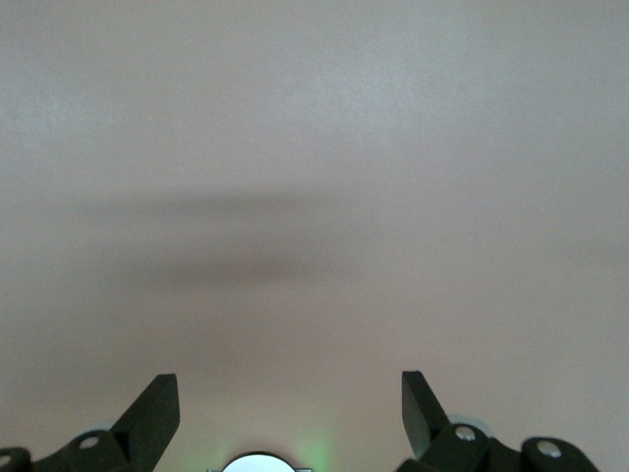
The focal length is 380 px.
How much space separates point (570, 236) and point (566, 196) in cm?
6.3

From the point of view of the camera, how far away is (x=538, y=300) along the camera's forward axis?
0.591 metres

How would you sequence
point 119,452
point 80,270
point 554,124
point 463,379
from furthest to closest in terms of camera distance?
point 463,379, point 80,270, point 554,124, point 119,452

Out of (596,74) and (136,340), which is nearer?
(596,74)

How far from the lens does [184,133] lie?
1.722 ft

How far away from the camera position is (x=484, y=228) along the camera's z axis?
0.562 meters

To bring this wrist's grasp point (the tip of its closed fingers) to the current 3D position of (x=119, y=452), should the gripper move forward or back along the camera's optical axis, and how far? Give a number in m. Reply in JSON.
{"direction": "back", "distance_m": 0.063}

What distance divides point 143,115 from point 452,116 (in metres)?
0.424

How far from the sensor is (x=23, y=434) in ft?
2.122

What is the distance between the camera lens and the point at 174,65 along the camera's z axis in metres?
0.502

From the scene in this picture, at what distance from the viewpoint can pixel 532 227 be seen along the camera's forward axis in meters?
0.562

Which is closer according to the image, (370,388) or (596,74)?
(596,74)

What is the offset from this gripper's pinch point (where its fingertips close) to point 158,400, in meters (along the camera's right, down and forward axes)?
(-0.044, -0.003, -0.033)

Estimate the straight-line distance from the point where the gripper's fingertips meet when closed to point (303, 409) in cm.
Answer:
52.9

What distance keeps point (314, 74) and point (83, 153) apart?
0.343 meters

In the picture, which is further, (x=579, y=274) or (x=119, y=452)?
(x=579, y=274)

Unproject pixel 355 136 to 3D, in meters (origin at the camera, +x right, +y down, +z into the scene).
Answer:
(0.053, -0.140, 0.527)

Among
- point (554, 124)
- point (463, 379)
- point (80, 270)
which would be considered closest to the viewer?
point (554, 124)

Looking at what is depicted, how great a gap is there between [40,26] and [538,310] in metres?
0.814

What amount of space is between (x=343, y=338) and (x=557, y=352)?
35.2 centimetres

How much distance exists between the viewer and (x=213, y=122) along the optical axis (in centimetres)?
52.1

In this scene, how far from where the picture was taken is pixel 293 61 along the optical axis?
502 mm

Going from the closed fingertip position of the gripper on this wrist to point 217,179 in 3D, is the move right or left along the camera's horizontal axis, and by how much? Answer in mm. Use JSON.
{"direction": "left", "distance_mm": 131}

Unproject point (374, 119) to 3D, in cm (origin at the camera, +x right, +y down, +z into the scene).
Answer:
(8.0, -16.2, 52.1)

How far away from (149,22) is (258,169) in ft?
0.765

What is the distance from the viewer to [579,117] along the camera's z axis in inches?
20.54

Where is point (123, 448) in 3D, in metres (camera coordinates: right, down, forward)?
(-0.056, 0.062, 0.110)
